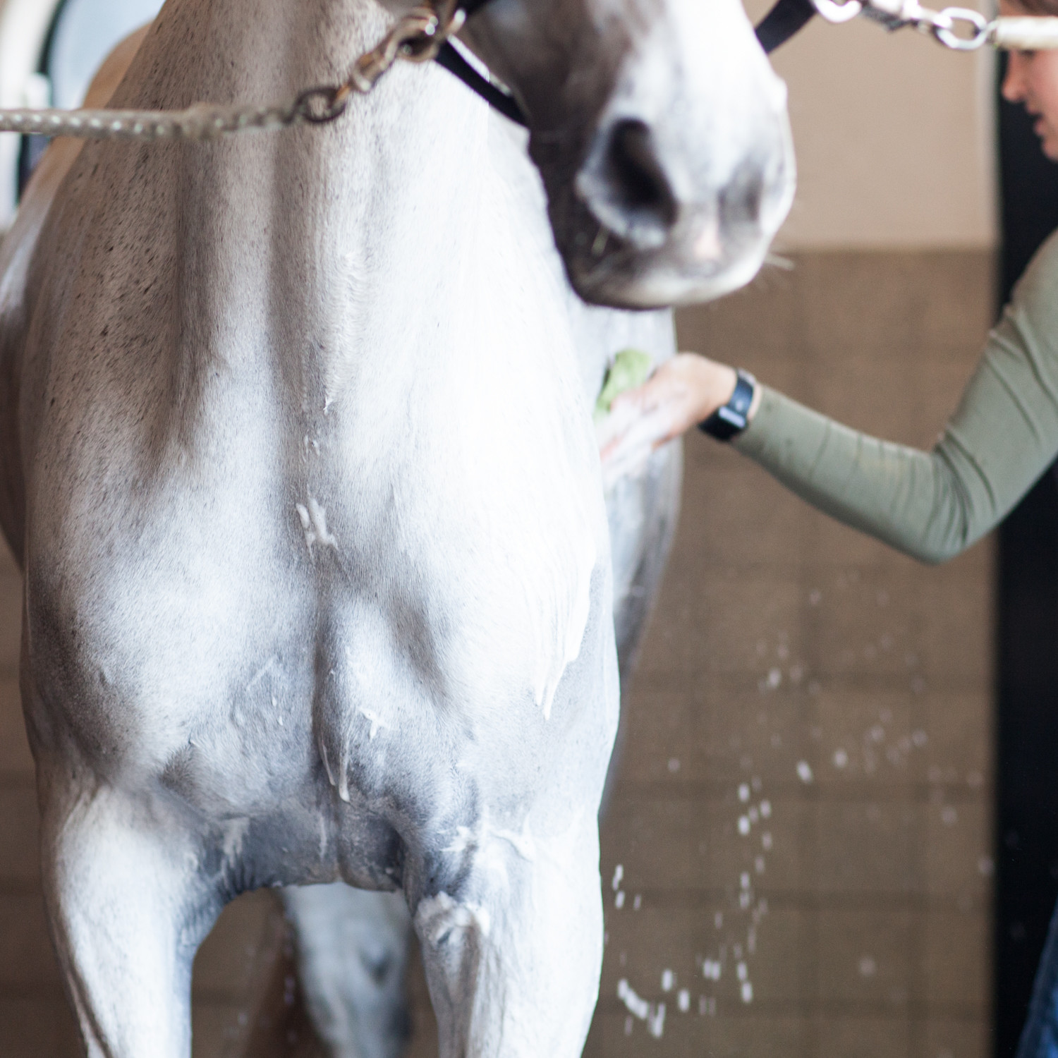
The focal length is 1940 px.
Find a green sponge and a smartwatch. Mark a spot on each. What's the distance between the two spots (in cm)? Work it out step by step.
Green sponge: at (621, 379), depth ≈ 153.4 cm
Smartwatch: at (732, 410), depth ≈ 155.8 cm
Offset across the image ≈ 9.3 cm
Depth offset = 155.8 - 153.4 = 2.4 cm
Distance = sqrt(offset across the image^2 + depth offset^2) = sqrt(9.3^2 + 2.4^2) = 9.6 cm
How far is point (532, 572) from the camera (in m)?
1.139
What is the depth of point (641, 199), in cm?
95.0
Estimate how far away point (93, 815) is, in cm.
117.1
